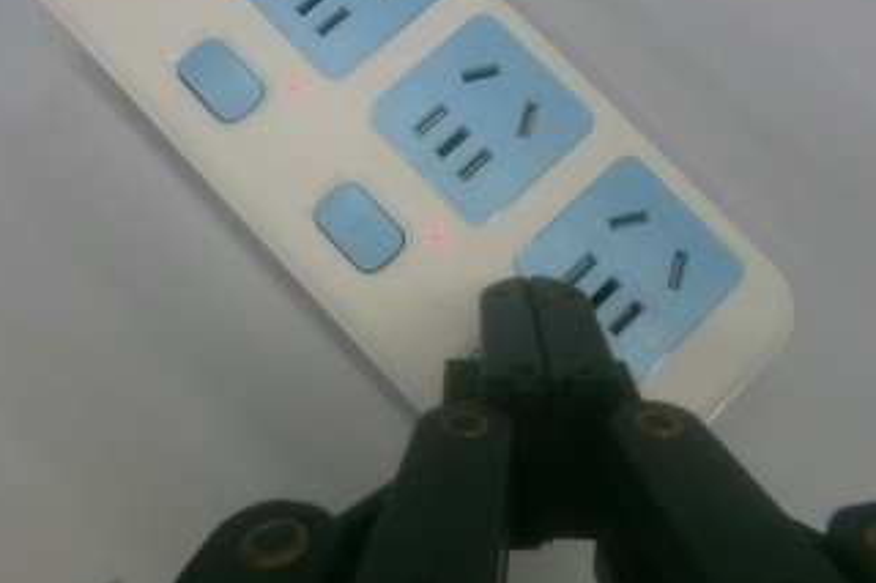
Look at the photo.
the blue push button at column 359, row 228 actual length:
2 centimeters.
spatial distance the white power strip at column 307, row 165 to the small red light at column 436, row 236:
3 centimeters.
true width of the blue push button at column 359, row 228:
1 centimeter.
